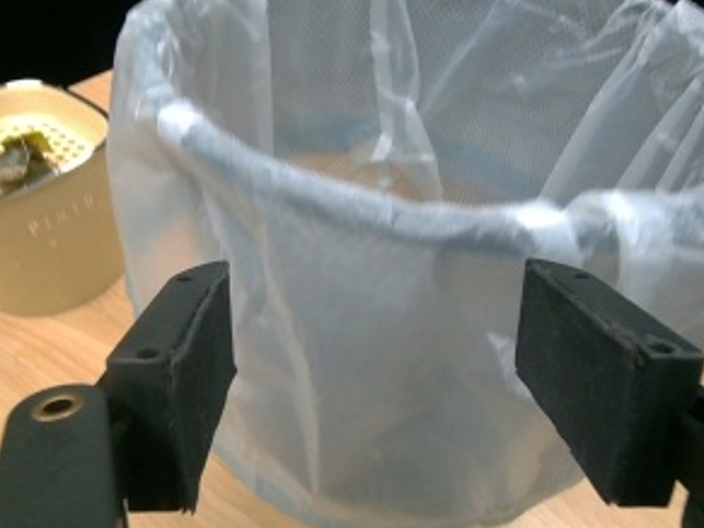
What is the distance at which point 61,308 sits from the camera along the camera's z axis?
0.420 metres

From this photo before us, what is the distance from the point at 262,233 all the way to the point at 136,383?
7.8 cm

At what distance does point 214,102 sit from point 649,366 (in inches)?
9.07

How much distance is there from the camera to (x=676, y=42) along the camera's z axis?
0.761 ft

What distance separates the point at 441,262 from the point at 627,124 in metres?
0.185

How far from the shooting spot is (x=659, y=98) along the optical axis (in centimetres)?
24.4

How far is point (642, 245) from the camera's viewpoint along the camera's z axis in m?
0.128

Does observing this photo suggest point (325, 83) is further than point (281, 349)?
Yes

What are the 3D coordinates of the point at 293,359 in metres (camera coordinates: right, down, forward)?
(-0.018, 0.030, 0.163)

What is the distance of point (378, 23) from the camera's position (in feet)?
0.987

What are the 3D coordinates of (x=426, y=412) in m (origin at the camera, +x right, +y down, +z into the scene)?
(0.024, 0.048, 0.172)

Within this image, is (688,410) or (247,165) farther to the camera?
(247,165)

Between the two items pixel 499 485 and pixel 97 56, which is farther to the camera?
pixel 97 56

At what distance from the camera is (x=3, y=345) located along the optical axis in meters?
0.397

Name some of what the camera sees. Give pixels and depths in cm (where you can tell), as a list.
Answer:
- translucent bluish bag (448, 211)
- dark scrap (18, 158): 36.1 cm

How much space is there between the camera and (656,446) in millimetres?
72

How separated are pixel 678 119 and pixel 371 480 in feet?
0.646

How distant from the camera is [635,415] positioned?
0.070 m
